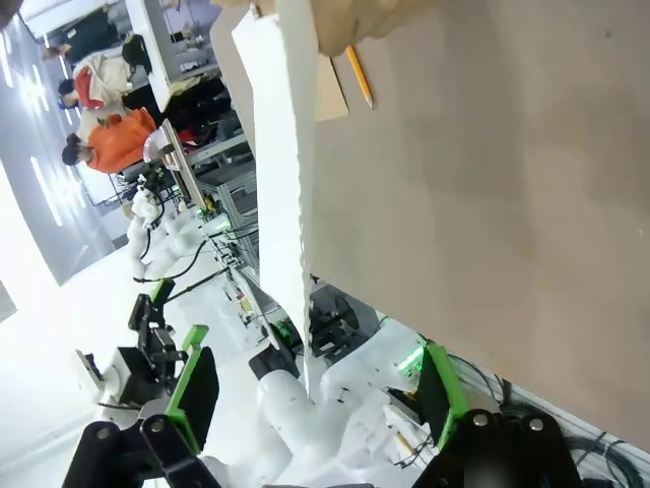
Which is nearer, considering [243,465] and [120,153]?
[243,465]

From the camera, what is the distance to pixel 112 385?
1.319 ft

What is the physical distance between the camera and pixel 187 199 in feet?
8.701

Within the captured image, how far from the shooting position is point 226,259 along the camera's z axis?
2651 mm

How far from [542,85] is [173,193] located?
286.2 centimetres

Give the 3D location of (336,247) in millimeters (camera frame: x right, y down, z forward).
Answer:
(20, -9, 648)

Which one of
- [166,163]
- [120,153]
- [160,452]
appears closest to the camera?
[160,452]

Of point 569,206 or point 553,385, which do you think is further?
point 553,385

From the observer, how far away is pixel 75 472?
0.065 meters

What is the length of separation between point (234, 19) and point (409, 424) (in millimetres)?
1127

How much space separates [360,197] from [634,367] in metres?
0.388

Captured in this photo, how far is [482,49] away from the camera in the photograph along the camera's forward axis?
0.746ft

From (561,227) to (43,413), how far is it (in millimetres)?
4571

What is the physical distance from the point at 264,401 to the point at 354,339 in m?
3.101

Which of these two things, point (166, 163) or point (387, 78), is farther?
point (166, 163)

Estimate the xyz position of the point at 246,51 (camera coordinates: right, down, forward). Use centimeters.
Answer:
(-13.7, -34.8, 56.3)

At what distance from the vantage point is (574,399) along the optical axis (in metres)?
0.299

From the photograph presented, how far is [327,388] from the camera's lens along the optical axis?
778 mm

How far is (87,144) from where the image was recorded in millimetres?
2702

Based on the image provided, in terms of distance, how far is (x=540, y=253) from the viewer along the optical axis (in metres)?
0.275

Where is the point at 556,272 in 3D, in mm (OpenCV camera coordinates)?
(194, 17, 267)

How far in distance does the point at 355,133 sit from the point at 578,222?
27.8 cm

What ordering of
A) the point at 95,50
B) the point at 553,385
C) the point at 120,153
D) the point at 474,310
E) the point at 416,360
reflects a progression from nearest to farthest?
the point at 553,385 → the point at 474,310 → the point at 416,360 → the point at 120,153 → the point at 95,50
